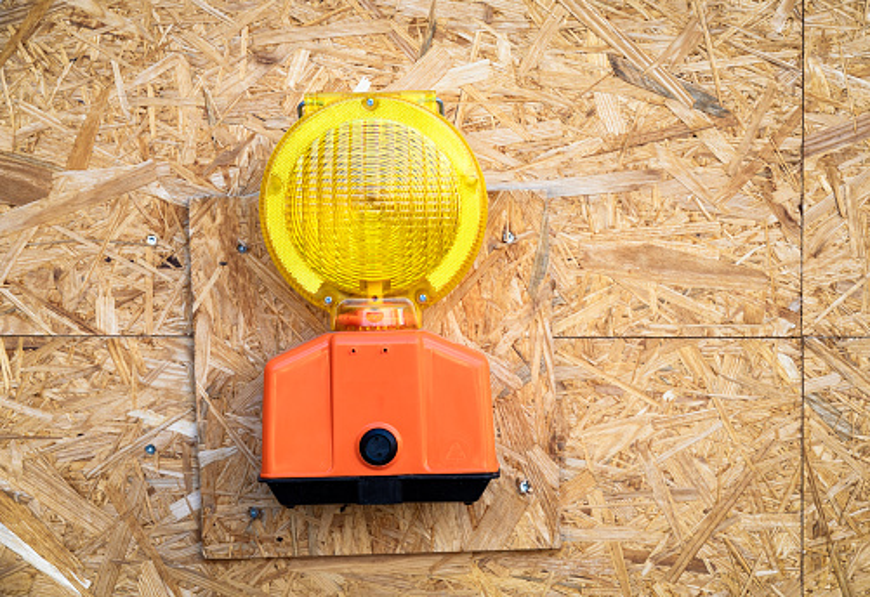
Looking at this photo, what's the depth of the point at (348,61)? 981 mm.
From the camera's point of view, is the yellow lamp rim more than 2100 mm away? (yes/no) No.
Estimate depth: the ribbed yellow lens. 835 mm.
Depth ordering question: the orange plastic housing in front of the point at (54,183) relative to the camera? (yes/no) Yes.
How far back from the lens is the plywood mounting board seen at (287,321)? 955 mm.
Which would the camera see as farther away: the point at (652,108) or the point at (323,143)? The point at (652,108).
